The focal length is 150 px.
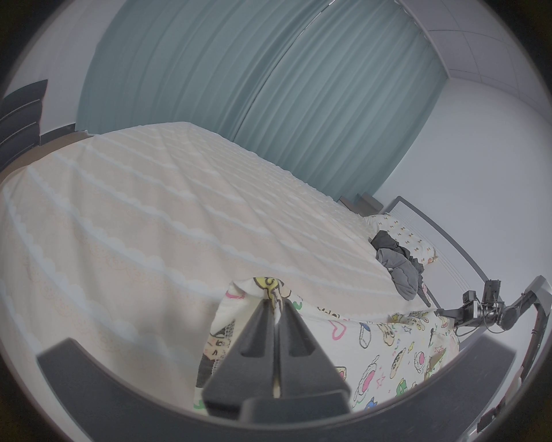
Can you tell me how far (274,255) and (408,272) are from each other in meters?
0.66

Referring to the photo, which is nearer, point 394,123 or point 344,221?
point 344,221

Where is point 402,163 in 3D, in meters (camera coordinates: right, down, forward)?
(1.533, -0.685, 1.374)

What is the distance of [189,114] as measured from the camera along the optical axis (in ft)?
2.89

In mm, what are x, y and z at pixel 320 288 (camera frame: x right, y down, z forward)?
(86, 127, 258)

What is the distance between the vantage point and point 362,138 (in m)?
1.20

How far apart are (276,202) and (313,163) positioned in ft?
3.29

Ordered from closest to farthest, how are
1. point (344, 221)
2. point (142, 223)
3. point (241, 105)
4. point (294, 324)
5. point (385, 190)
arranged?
point (294, 324) < point (142, 223) < point (344, 221) < point (241, 105) < point (385, 190)

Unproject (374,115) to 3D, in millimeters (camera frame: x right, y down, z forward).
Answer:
(945, -998, 1062)

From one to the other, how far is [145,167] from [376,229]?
4.820 ft

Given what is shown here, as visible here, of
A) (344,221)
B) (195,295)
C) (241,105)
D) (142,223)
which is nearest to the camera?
(195,295)

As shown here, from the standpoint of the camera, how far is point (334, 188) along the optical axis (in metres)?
1.51

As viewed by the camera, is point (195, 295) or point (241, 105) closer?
point (195, 295)

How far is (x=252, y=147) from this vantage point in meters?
1.12

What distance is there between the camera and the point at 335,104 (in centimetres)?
99.1

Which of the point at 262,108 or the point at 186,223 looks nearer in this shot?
the point at 186,223

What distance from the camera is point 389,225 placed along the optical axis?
1.15 m

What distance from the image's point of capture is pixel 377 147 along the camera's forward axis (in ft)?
4.20

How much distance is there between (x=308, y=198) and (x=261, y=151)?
2.247ft

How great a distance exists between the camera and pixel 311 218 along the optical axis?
1.766 feet

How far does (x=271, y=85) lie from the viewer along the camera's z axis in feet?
2.83

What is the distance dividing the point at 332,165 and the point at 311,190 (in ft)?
1.83

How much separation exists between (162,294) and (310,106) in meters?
1.38
